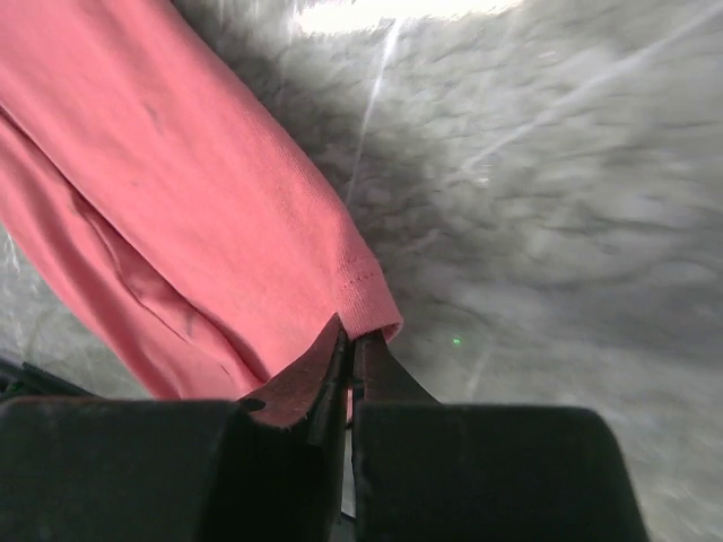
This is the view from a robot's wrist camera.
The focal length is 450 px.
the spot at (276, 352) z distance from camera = 23.1 cm
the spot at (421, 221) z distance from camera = 16.7 cm
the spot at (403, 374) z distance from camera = 9.2 cm
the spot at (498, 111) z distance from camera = 13.8 cm
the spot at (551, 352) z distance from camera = 16.3 cm
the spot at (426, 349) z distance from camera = 19.1 cm
